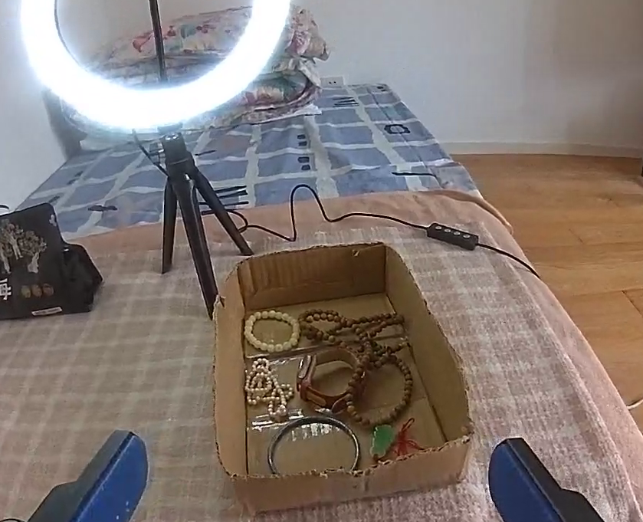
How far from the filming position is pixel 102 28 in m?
1.47

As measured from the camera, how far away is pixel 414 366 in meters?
0.41

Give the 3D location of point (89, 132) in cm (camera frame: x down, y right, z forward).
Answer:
(-38.1, -66.2, 120.9)

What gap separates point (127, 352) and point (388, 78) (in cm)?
152.6

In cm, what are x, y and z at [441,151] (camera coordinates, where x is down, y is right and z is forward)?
(-23.6, 25.4, 96.8)

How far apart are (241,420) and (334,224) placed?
363mm

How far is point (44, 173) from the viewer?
1.13 meters

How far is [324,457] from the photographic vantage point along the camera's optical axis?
0.34 meters

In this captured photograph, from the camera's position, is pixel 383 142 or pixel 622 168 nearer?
pixel 383 142

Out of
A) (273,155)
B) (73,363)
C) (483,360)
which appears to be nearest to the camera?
(483,360)

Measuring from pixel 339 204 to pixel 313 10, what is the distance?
45.84 inches

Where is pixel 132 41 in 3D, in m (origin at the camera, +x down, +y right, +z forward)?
(-0.612, -0.508, 1.117)

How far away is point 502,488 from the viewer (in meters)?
0.10

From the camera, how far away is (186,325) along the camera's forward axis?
0.50 meters

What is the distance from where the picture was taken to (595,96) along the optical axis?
5.590 feet

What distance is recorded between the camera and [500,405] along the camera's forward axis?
0.37 meters

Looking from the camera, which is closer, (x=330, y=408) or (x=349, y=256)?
(x=330, y=408)

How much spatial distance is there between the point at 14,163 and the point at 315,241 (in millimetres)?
858

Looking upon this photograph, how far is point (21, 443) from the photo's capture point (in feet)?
1.18

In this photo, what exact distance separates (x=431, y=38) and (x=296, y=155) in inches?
38.69

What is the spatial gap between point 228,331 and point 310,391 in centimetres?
9.7

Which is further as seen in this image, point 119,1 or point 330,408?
point 119,1

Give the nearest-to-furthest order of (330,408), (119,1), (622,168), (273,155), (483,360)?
(330,408) → (483,360) → (273,155) → (119,1) → (622,168)
